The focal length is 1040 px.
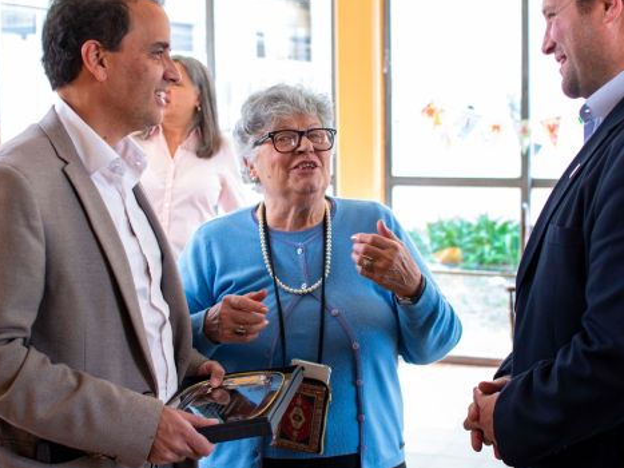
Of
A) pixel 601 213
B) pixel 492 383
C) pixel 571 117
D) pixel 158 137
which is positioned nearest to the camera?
pixel 601 213

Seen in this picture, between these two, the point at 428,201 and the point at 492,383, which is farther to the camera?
the point at 428,201

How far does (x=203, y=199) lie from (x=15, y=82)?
514cm

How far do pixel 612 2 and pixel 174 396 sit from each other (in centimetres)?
109

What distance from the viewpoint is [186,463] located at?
2117mm

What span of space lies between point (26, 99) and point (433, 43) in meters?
3.53

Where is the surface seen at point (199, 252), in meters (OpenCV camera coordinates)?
(-0.27, 0.04, 2.52)

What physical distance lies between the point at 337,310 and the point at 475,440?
1.55 ft

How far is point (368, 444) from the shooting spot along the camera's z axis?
2293 mm

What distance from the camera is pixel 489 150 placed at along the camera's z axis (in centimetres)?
713

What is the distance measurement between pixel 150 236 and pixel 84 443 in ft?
1.52

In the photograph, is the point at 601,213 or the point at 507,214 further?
the point at 507,214

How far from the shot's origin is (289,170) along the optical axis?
2.40 m

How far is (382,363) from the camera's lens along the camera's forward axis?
7.76 ft

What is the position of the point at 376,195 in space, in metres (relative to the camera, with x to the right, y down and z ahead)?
(0.45, -0.27, 7.29)

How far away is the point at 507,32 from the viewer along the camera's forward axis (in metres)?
7.01

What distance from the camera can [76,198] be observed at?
70.9 inches

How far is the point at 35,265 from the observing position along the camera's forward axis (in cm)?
169

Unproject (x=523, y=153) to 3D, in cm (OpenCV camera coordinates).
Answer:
(142, -54, 701)

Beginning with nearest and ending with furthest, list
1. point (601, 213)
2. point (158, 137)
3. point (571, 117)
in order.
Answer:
point (601, 213) → point (158, 137) → point (571, 117)

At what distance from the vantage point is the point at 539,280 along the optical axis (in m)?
1.83

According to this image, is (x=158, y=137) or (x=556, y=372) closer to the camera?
(x=556, y=372)

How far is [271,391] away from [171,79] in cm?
63
